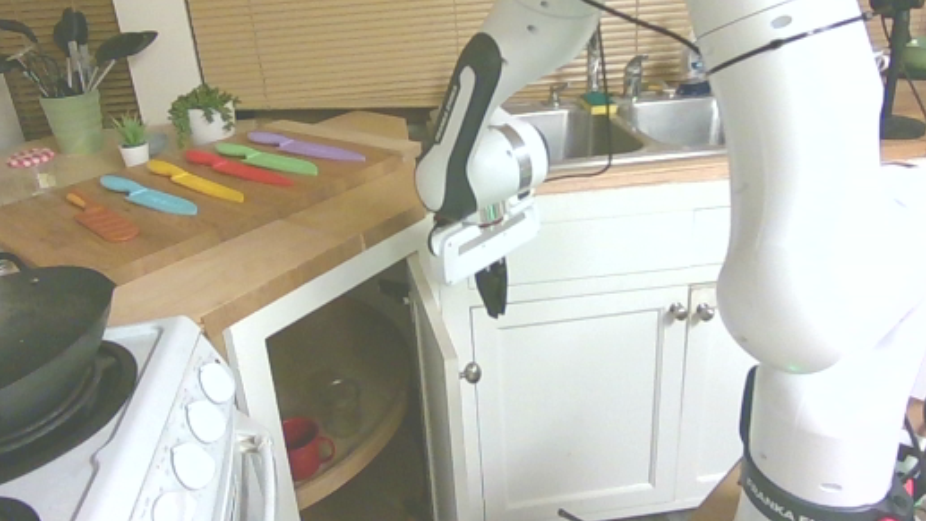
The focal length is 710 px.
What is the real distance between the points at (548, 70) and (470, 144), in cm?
12.0
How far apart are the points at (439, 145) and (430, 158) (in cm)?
2.5
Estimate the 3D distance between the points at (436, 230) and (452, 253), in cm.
4.1
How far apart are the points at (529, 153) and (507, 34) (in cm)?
19.5
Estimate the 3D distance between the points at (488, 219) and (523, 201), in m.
0.085
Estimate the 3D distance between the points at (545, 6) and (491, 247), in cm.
43.2
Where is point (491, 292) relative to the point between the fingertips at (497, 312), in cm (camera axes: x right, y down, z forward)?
-1.1, -3.5, -3.3
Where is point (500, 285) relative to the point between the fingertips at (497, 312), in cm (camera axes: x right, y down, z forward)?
0.4, -4.4, -2.3
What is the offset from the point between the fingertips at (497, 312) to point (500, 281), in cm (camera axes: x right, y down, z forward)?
0.4, -5.0, -2.4
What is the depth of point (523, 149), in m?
0.886
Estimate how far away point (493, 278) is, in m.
1.065
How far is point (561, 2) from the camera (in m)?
0.689
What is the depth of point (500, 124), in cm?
91.1
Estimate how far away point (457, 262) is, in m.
1.002
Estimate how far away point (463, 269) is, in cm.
101.1
